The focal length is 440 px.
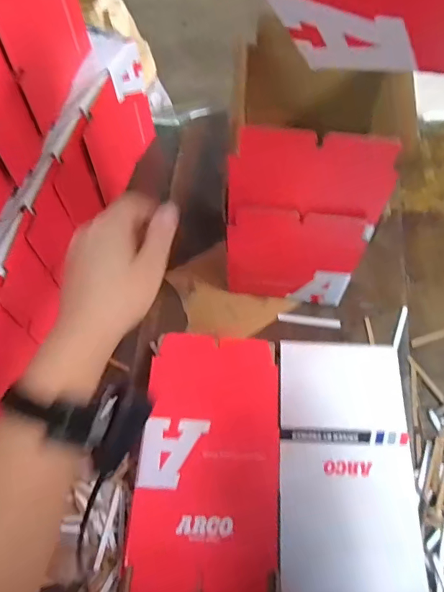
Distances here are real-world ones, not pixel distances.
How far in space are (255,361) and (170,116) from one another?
2.754 ft

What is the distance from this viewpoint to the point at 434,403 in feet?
1.927

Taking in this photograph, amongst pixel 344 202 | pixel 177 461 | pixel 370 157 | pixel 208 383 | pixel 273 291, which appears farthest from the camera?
pixel 273 291

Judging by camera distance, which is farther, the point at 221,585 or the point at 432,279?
the point at 432,279

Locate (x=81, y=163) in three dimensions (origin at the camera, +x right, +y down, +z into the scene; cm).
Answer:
(-19.0, -17.8, 63.1)

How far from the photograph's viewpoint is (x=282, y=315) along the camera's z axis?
661mm

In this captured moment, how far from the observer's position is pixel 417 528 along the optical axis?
475 mm

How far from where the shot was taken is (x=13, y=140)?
502mm

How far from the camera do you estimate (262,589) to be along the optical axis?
461mm

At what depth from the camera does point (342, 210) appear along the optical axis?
1.599ft

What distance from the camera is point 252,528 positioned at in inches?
19.29

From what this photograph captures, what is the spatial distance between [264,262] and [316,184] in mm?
152

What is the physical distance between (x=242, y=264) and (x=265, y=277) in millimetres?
40

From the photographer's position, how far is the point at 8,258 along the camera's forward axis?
51.5 cm

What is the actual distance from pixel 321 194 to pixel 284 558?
0.410m

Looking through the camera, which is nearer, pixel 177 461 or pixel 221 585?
pixel 221 585

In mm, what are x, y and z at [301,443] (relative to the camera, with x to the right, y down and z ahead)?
(103, 189, 541)

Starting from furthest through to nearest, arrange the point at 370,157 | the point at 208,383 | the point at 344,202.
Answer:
the point at 208,383, the point at 344,202, the point at 370,157

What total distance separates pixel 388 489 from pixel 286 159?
1.301 feet

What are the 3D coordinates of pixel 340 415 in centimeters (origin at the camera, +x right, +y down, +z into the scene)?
(15.6, 15.8, 55.9)

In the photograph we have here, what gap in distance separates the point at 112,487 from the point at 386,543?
335mm

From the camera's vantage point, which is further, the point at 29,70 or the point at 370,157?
the point at 29,70

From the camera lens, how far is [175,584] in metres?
0.458
